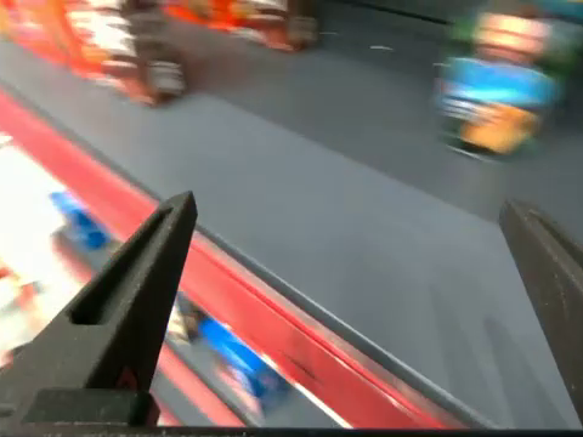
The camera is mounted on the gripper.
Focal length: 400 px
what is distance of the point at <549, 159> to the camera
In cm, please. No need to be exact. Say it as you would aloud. thirty-two centimetres
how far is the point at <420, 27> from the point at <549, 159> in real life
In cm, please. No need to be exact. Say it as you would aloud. nineteen centimetres
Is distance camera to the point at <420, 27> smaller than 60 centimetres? yes
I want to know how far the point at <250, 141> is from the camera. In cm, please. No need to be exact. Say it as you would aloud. thirty-five centimetres
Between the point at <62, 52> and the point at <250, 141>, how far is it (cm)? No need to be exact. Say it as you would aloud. twenty-six centimetres
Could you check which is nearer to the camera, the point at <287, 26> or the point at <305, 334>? the point at <305, 334>
